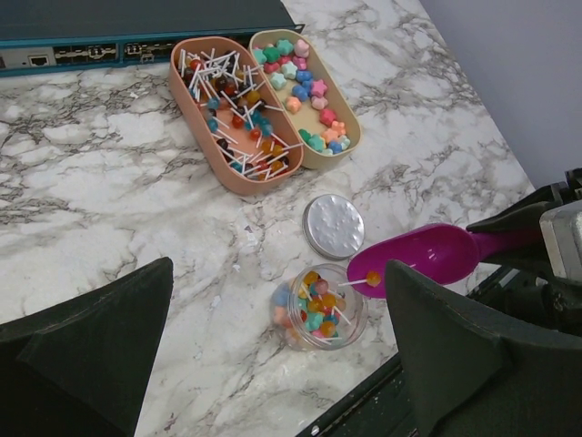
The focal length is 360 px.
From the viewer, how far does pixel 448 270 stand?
0.332m

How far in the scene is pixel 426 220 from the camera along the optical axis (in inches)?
20.84

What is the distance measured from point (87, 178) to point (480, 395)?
1.216 feet

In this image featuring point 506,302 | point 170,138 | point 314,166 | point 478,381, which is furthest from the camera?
point 506,302

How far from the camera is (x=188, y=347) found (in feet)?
1.094

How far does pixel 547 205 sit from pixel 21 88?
1.549 ft

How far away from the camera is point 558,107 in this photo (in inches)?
25.48

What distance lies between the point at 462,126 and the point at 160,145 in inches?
21.22

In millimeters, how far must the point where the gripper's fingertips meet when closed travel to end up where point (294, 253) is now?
267

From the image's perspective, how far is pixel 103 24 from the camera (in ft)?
1.185

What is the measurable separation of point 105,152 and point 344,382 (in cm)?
35.0

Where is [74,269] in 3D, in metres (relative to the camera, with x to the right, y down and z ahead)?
(-0.196, 0.042, 0.314)

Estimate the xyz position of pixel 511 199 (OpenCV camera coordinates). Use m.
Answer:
(0.398, -0.042, 0.646)

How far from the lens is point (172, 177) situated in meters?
0.382

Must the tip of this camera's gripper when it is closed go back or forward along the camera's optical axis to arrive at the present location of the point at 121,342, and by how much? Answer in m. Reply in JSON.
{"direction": "back", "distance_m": 0.044}

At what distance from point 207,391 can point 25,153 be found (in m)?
0.279

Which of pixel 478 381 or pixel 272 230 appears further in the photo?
pixel 272 230

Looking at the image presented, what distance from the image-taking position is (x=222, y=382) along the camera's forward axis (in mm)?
335

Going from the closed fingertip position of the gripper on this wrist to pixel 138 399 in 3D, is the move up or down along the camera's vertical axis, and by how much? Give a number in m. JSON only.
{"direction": "down", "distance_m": 0.039}

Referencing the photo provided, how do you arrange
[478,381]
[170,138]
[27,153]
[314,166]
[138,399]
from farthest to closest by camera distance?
[314,166] > [170,138] > [27,153] > [138,399] > [478,381]

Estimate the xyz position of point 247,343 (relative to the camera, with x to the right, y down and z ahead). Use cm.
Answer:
(-4.6, 12.1, 35.8)

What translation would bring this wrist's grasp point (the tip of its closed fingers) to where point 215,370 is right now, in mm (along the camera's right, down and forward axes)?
(-67, 122, 188)

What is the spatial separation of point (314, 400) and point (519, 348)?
0.347 metres

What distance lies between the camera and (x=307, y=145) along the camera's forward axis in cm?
44.9

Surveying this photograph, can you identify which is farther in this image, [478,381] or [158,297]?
[158,297]

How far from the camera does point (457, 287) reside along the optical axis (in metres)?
0.513

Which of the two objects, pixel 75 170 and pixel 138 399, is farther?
pixel 75 170
